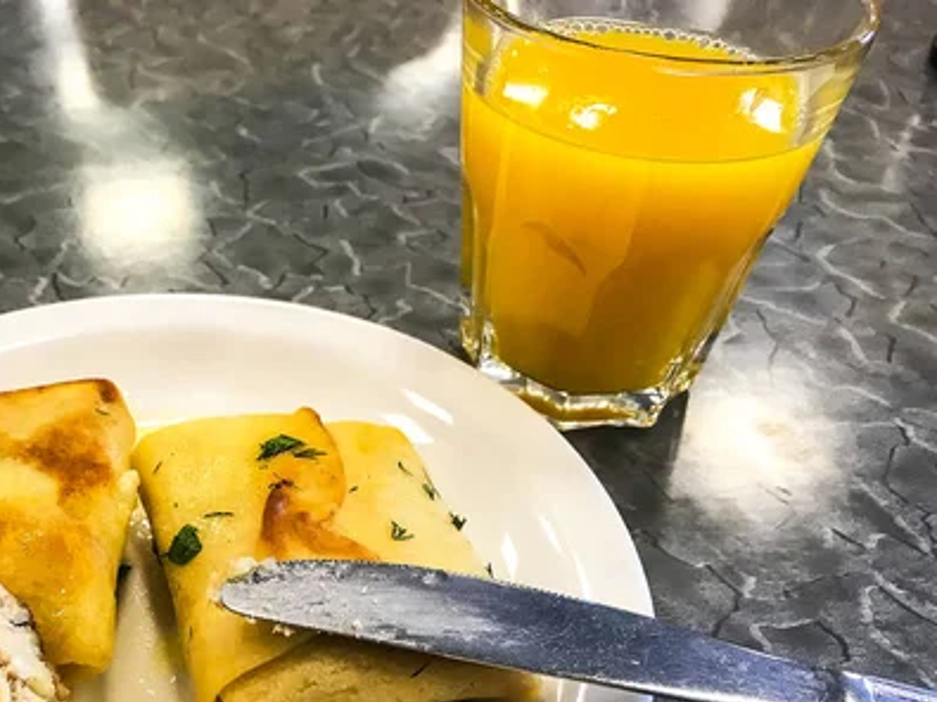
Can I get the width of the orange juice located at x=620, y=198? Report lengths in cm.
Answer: To grasp the orange juice located at x=620, y=198, the gripper must open about 7.3 centimeters.
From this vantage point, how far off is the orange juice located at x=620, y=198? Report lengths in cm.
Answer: In this image, the depth of the orange juice located at x=620, y=198 is roughly 37.7 centimeters.
